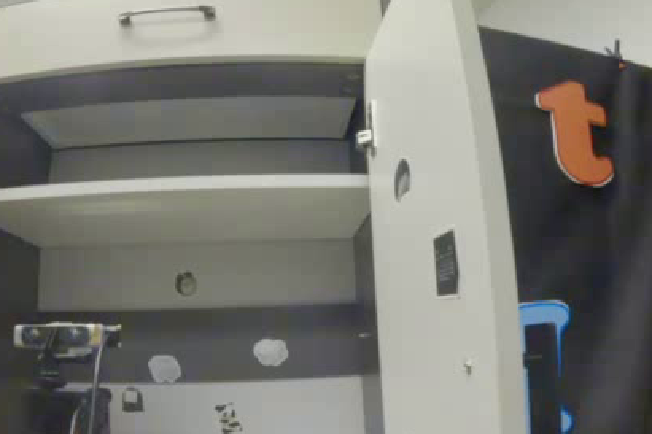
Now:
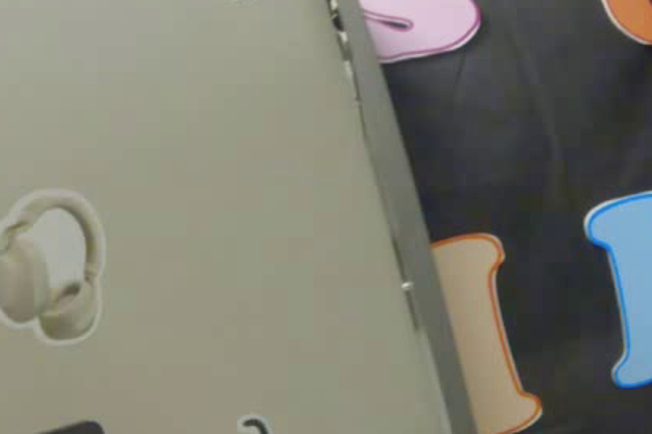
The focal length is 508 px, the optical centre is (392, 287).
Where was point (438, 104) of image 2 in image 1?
hidden
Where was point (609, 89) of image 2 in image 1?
[544, 214]
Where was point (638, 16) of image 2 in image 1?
[578, 158]
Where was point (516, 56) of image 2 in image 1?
hidden
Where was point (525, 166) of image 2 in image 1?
hidden
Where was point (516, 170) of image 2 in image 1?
hidden
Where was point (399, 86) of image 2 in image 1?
hidden
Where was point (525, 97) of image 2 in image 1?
hidden
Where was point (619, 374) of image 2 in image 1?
out of view
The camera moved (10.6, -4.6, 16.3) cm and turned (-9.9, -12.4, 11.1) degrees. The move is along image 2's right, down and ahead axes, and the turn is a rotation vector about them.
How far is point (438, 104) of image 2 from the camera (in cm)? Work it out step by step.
Same point in image 1: hidden, so can't triangulate
Depth: about 66.9 cm
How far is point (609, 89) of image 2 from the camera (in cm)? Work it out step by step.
Same point in image 1: (544, 214)
Lens distortion: too large to triangulate
Depth: about 68.0 cm
